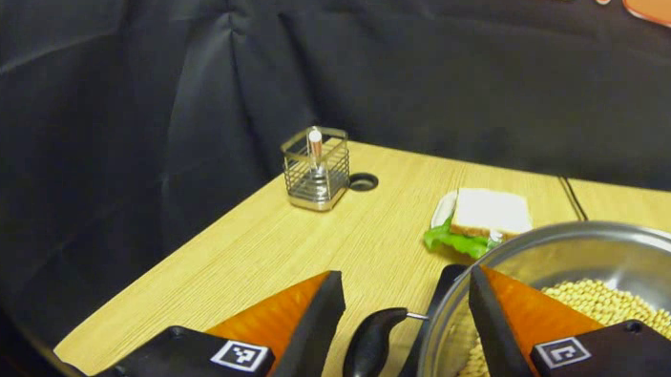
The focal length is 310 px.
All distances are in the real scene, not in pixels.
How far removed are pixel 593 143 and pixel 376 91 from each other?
0.47 m

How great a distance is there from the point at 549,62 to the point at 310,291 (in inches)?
21.17

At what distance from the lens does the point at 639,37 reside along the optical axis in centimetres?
25.1

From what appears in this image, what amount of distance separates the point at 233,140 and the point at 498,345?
2.427 feet

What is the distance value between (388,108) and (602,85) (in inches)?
17.58

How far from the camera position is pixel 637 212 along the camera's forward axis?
0.34 metres

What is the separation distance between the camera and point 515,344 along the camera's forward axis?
77mm

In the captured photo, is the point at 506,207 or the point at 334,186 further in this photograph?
the point at 334,186

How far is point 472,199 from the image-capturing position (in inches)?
16.23

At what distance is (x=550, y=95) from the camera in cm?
42.3

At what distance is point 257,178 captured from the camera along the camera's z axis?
815 millimetres

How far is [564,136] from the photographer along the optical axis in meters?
0.46

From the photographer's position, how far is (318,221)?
475 millimetres

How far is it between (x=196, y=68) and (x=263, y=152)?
0.970 ft

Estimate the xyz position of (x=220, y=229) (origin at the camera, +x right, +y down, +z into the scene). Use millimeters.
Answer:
(-185, 80, 466)

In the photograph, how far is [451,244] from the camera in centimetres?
36.8

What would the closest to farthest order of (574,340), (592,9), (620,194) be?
1. (574,340)
2. (592,9)
3. (620,194)

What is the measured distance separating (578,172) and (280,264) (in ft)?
1.94

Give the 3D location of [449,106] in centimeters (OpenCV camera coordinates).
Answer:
(22.2, -18.1, 55.0)

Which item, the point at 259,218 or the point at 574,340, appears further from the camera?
the point at 259,218

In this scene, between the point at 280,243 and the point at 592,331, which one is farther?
the point at 280,243

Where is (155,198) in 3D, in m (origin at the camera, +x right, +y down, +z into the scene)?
(-0.457, 0.052, 0.674)

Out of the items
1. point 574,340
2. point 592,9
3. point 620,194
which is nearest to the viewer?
point 574,340
